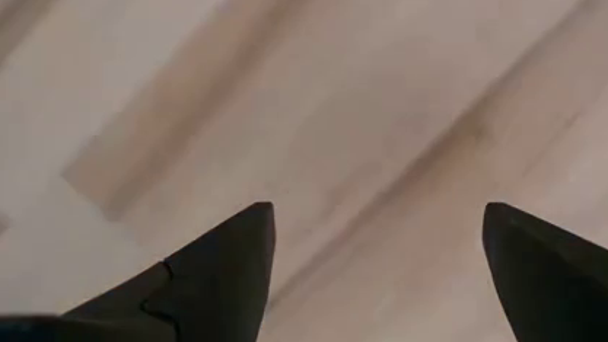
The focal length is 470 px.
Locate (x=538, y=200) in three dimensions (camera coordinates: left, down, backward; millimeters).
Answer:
(-91, 11, -176)

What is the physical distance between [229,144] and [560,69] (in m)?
0.13

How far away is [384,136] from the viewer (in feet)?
0.57

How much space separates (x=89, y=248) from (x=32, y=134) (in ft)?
0.16

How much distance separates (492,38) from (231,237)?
129 millimetres

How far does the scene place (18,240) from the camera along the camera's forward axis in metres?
0.19

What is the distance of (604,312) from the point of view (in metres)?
0.06

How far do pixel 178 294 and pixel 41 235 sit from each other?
14.8cm

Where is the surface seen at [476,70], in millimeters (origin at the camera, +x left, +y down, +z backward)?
(-64, -37, -168)

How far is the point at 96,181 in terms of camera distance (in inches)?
7.23

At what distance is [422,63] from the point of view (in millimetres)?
169

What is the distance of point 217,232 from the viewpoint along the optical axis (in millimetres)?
89

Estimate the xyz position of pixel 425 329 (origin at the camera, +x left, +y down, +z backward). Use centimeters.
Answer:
(-4.8, 6.3, -18.8)

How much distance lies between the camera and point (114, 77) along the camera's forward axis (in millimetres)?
176

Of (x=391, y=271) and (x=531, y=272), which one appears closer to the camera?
(x=531, y=272)

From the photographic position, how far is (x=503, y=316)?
0.608ft

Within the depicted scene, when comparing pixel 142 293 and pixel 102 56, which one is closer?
pixel 142 293

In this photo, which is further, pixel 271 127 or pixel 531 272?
pixel 271 127

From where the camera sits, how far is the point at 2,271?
0.631 ft

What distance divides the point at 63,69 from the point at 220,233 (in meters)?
0.12
